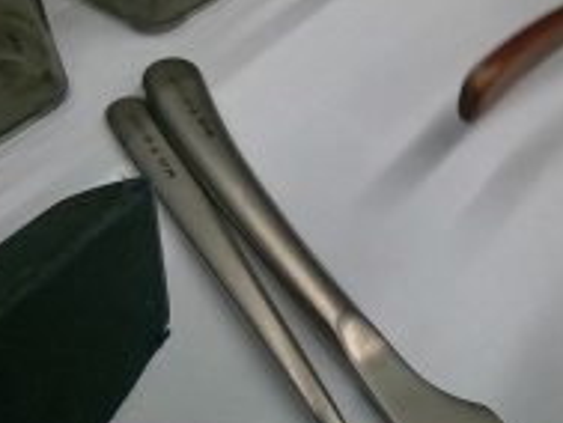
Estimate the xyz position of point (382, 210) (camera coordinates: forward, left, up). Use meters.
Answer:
(0.174, -0.028, 0.000)

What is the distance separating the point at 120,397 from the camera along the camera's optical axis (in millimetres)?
88

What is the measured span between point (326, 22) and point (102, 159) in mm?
90

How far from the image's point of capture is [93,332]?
0.080 m

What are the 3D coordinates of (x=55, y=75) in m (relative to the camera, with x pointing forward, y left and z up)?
(0.198, 0.063, 0.039)

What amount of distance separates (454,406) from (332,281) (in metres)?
0.041

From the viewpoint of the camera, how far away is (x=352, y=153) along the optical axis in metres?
0.187

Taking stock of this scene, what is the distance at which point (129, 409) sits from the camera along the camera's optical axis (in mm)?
146

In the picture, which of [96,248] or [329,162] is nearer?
[96,248]

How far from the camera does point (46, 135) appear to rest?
0.198 metres

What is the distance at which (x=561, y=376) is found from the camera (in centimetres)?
14.0

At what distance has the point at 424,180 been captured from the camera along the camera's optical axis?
0.588 feet

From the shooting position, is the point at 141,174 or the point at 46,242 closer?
the point at 46,242

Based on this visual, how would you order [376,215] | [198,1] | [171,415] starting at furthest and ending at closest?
[198,1]
[376,215]
[171,415]

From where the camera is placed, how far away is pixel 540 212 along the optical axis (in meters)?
0.169

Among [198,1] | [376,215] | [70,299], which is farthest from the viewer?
[198,1]

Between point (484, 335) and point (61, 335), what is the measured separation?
10.3 centimetres

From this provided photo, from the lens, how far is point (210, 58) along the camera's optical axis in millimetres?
217

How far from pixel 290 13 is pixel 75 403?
0.589 feet

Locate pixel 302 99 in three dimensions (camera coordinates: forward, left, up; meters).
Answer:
(0.202, -0.007, 0.035)

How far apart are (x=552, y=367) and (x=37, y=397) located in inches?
4.39

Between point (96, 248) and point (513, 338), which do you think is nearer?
point (96, 248)

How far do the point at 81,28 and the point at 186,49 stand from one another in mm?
36
